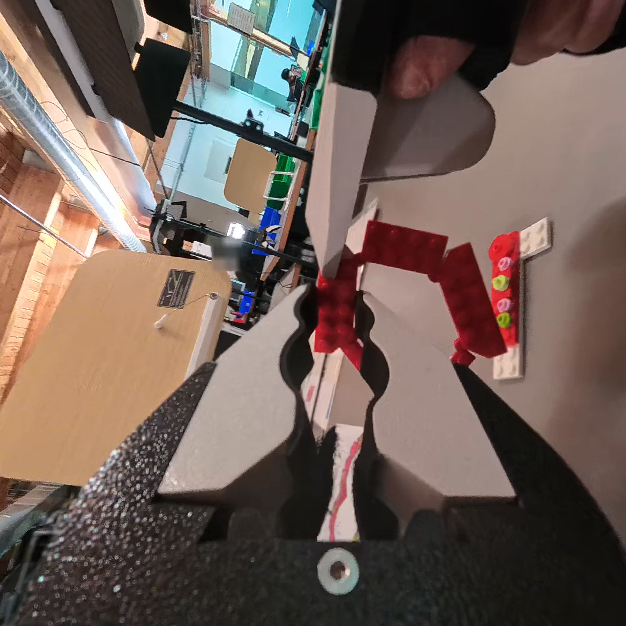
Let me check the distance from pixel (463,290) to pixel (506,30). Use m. Somewhere around 0.077 m.
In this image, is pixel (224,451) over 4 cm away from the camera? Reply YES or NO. YES.
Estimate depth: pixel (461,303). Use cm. The camera is 13.2 cm from pixel (461,303).
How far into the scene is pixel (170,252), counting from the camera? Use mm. Around 1758 mm.
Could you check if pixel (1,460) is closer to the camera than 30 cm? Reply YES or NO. NO.
